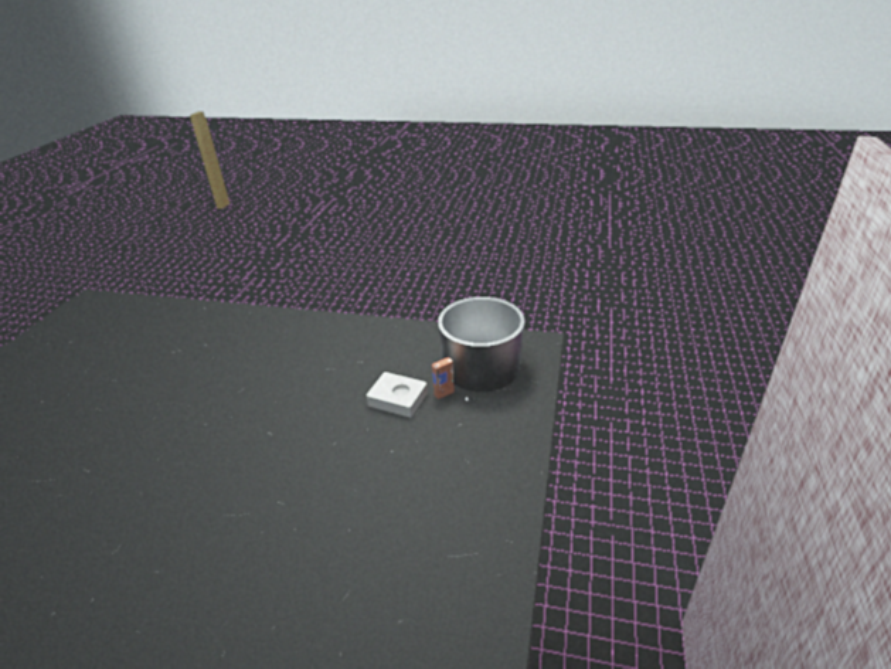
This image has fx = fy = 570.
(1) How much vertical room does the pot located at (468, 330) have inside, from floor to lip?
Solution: 83 mm
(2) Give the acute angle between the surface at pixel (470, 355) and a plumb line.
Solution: 2°
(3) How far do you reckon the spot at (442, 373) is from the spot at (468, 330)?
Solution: 129 mm
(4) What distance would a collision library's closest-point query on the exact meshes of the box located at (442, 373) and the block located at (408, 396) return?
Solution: 12 mm
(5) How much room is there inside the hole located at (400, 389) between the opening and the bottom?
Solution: 10 mm
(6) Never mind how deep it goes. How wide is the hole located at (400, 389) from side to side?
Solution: 28 mm
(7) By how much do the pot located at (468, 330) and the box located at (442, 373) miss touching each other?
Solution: 8 mm
